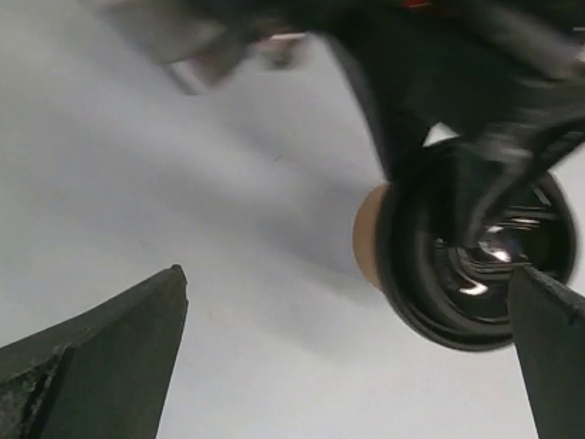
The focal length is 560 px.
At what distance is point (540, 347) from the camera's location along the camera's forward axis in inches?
4.71

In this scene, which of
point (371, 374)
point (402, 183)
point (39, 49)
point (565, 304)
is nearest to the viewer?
point (565, 304)

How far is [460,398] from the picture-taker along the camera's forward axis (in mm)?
317

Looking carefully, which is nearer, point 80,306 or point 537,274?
point 537,274

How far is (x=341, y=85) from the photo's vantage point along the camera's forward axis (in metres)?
0.306

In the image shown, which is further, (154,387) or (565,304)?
(154,387)

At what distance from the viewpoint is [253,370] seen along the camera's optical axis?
0.297 metres

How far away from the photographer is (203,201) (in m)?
0.294

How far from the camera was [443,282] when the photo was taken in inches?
8.20

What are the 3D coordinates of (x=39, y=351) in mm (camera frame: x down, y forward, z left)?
(22, 95, 41)

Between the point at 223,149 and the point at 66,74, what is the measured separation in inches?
3.28

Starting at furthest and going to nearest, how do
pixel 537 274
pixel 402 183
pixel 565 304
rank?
pixel 402 183
pixel 537 274
pixel 565 304

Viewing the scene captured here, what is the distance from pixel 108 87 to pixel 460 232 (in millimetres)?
188

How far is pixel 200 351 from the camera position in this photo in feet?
0.961

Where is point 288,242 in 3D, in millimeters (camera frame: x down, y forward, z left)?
(12, 301, 1)

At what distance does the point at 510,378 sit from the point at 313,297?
0.132 m

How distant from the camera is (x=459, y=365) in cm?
31.7

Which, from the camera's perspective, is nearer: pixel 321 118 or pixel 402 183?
pixel 402 183

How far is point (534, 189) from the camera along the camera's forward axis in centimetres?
21.2

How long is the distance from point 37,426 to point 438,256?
155 mm

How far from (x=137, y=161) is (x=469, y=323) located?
0.180 m

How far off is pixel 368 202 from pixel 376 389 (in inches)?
4.17

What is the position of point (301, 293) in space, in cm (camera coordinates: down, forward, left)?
(4.0, 30.2, -0.6)
